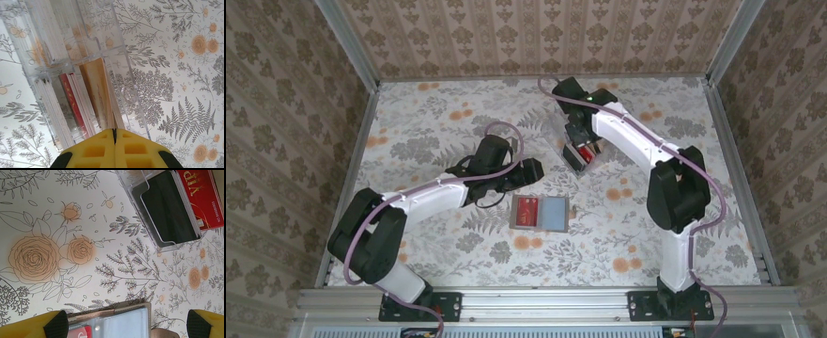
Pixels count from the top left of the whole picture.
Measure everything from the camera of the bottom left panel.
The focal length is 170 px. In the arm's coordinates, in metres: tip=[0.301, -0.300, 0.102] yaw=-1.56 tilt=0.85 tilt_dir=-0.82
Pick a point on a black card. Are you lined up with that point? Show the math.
Black card: pixel (168, 213)
Where the gripper would land if lowered straight down: (68, 298)
Gap right in the image ~ 0.105 m
Gap up in the image ~ 0.094 m
Image right, in the arm's axes = (cos(yaw), sin(yaw)) = (cos(-1.56), sin(-1.56)) = (0.011, -1.000)
Image up, in the arm's axes = (-sin(yaw), cos(yaw)) = (1.000, 0.011)
Move = gap right * image right + gap up * image up = 0.105 * (0.011, -1.000) + 0.094 * (1.000, 0.011) = (0.095, -0.104) m
New position = tip + move = (0.301, -0.300) + (0.095, -0.104) = (0.396, -0.404) m
Length of the move = sqrt(0.095**2 + (-0.104)**2) = 0.141 m
Lined up (within 0.02 m)? 0.141 >= 0.02, so no
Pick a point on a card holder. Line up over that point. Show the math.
Card holder: pixel (127, 324)
Where the gripper would land if lowered straight down: (68, 298)
Gap right in the image ~ 0.064 m
Gap up in the image ~ -0.035 m
Image right, in the arm's axes = (cos(yaw), sin(yaw)) = (cos(-1.56), sin(-1.56)) = (0.011, -1.000)
Image up, in the arm's axes = (-sin(yaw), cos(yaw)) = (1.000, 0.011)
Move = gap right * image right + gap up * image up = 0.064 * (0.011, -1.000) + (-0.035) * (1.000, 0.011) = (-0.034, -0.064) m
New position = tip + move = (0.301, -0.300) + (-0.034, -0.064) = (0.267, -0.364) m
Length of the move = sqrt((-0.034)**2 + (-0.064)**2) = 0.072 m
Lined up to begin with (within 0.02 m)? 0.072 >= 0.02, so no
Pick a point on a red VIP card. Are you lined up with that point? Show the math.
Red VIP card: pixel (202, 193)
Where the gripper would land if lowered straight down: (68, 298)
Gap right in the image ~ 0.131 m
Gap up in the image ~ 0.115 m
Image right, in the arm's axes = (cos(yaw), sin(yaw)) = (cos(-1.56), sin(-1.56)) = (0.011, -1.000)
Image up, in the arm's axes = (-sin(yaw), cos(yaw)) = (1.000, 0.011)
Move = gap right * image right + gap up * image up = 0.131 * (0.011, -1.000) + 0.115 * (1.000, 0.011) = (0.116, -0.130) m
New position = tip + move = (0.301, -0.300) + (0.116, -0.130) = (0.417, -0.430) m
Length of the move = sqrt(0.116**2 + (-0.130)**2) = 0.174 m
Lined up (within 0.02 m)? 0.174 >= 0.02, so no
